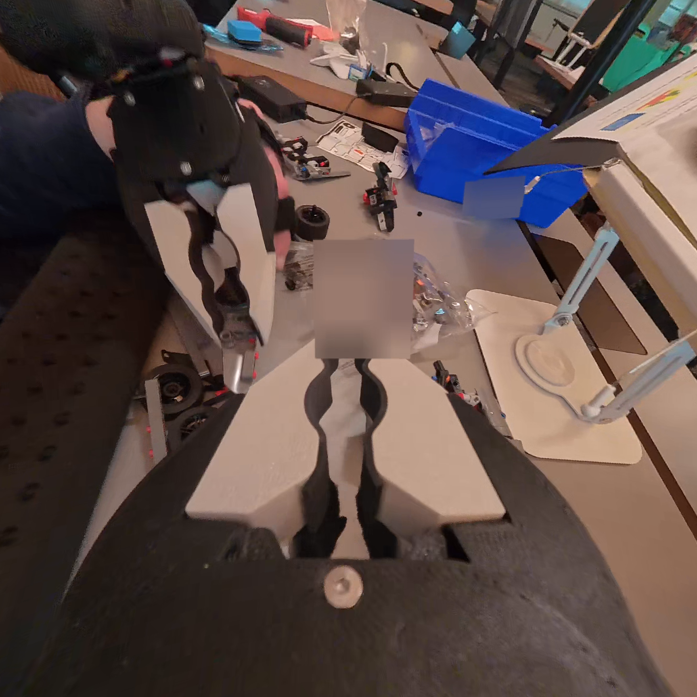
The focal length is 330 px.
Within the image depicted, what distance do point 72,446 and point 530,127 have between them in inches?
33.78

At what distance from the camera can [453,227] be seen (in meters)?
0.525

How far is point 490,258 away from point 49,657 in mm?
558

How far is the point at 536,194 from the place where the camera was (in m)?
0.560

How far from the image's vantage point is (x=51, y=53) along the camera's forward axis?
11.5 cm

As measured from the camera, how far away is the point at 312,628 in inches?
1.71

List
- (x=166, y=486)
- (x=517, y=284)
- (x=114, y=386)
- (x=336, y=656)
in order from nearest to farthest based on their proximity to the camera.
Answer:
(x=336, y=656)
(x=166, y=486)
(x=114, y=386)
(x=517, y=284)

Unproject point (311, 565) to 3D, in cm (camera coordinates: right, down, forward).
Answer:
(-0.6, 3.5, 5.0)

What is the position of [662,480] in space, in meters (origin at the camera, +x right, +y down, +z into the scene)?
(0.327, 0.138, 0.333)

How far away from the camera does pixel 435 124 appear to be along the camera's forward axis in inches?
24.70

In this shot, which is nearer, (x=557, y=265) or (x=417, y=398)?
(x=417, y=398)

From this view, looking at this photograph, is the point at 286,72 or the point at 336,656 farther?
the point at 286,72

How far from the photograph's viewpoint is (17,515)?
16.9 centimetres

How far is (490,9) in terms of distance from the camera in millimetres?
3485

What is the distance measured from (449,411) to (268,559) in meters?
0.057

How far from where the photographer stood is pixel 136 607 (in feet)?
0.156

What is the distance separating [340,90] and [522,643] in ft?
2.646

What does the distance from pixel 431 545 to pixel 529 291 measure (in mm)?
503

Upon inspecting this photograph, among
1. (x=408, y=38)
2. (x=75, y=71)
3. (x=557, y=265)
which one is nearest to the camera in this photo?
(x=75, y=71)

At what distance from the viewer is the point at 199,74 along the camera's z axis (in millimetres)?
182

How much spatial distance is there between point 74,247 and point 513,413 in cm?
43.6

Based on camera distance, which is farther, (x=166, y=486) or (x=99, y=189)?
(x=99, y=189)

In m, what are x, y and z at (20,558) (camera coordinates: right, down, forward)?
(-0.166, 0.107, 0.160)
